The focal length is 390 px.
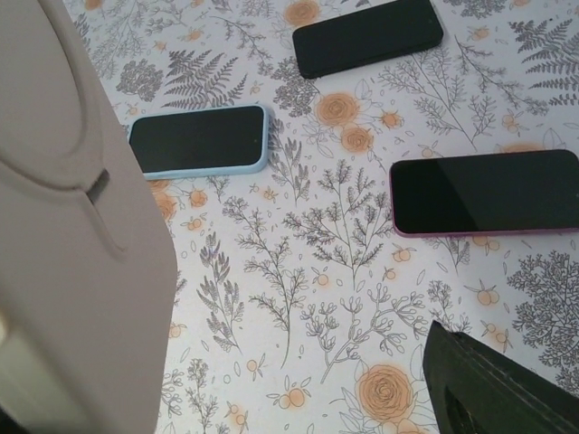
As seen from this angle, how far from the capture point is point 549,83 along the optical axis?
362 millimetres

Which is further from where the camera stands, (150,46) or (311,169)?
(150,46)

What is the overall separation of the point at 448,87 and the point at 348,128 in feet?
0.34

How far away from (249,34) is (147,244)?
41.1cm

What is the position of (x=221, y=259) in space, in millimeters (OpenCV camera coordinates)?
(-62, 39, 347)

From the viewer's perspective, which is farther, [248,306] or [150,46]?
[150,46]

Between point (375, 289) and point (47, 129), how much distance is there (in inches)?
11.08

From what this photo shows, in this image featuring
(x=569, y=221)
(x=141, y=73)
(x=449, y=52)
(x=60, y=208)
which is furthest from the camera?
(x=141, y=73)

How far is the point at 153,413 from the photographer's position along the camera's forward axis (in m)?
0.08

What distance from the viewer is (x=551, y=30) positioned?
38.4cm

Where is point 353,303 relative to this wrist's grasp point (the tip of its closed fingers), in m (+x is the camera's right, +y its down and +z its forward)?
(0.053, 0.035, 0.219)

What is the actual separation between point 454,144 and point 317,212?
0.14 metres

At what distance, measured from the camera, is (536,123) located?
349 millimetres

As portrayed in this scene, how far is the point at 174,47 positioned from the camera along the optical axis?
1.520 ft

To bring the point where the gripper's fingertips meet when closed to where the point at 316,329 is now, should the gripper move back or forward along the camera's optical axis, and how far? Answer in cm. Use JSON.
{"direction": "forward", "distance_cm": 21.6}

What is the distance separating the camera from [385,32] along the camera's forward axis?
1.335 feet

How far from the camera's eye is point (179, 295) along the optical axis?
341 mm

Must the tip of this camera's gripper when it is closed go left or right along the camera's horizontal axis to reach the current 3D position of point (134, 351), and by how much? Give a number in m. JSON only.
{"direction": "left", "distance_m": 0.029}

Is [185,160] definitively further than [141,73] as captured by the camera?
No

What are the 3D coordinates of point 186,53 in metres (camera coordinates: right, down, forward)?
(-0.122, -0.193, 0.455)

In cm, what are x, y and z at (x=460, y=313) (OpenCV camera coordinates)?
(12.9, 7.3, 29.8)

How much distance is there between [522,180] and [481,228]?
0.179 feet

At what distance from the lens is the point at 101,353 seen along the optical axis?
65 millimetres

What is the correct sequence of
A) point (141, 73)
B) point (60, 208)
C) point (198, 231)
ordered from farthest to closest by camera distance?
1. point (141, 73)
2. point (198, 231)
3. point (60, 208)

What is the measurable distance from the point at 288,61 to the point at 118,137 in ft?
1.16

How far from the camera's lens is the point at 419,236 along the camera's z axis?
32.4cm

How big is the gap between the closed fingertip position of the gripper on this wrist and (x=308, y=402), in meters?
0.22
